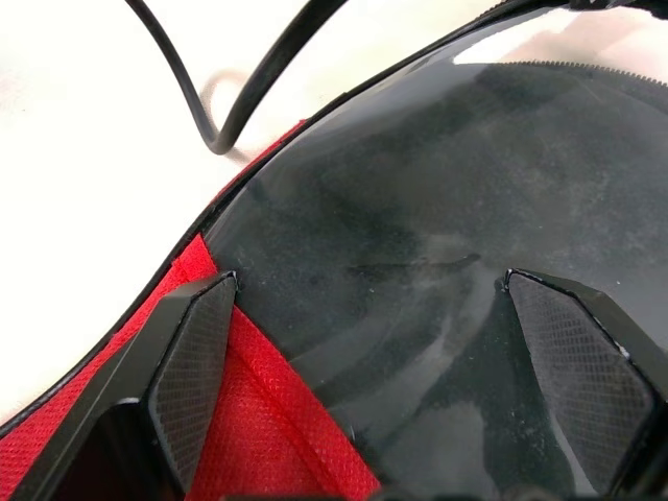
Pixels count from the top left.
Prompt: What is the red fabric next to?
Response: The red fabric is next to a dark, shiny panel.

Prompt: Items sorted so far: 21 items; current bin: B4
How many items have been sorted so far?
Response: So far, 21 items have been sorted.

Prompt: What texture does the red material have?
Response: It has a fine mesh texture with tiny holes.

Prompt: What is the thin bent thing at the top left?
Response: A black cord or wire.

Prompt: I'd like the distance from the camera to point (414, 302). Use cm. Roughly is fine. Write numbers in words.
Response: eleven centimetres

